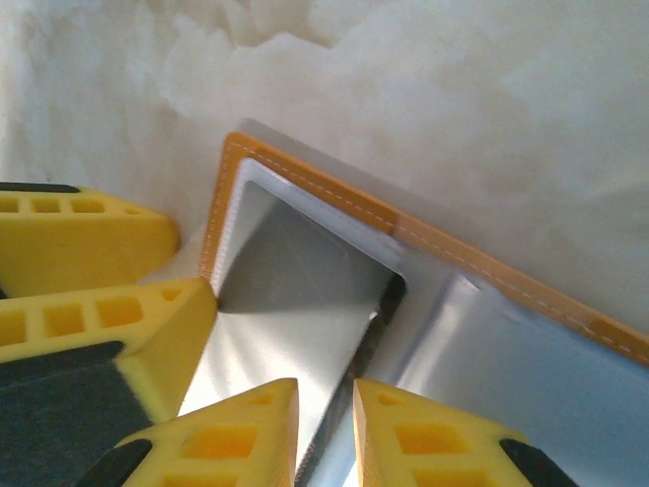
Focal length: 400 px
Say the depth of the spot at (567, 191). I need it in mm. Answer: Roughly 79 mm.
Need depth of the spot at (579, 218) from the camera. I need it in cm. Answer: About 7.8 cm from the camera.
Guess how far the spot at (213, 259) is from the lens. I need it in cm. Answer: 13.3 cm from the camera.
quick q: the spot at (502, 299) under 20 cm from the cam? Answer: Yes.
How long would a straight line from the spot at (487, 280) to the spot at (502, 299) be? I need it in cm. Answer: Somewhere around 0.5 cm.
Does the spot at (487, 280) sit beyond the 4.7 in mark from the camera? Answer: No.
